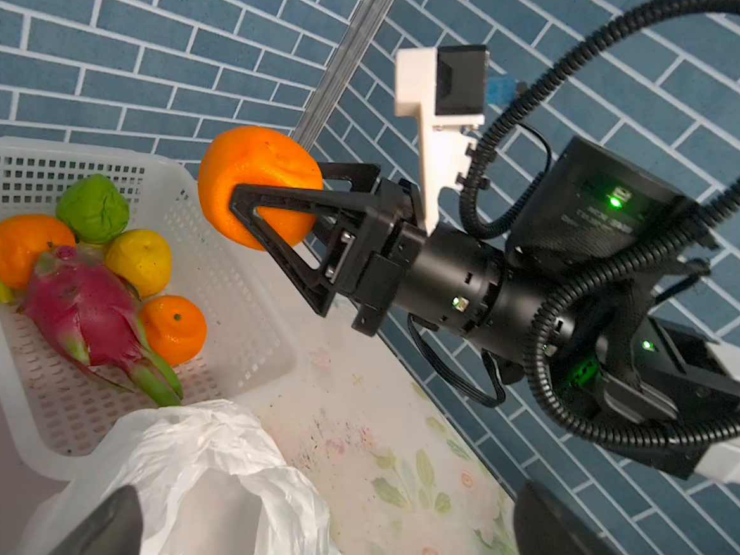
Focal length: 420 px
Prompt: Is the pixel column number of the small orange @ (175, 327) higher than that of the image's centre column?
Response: No.

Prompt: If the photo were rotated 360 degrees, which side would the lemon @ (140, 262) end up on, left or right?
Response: Left.

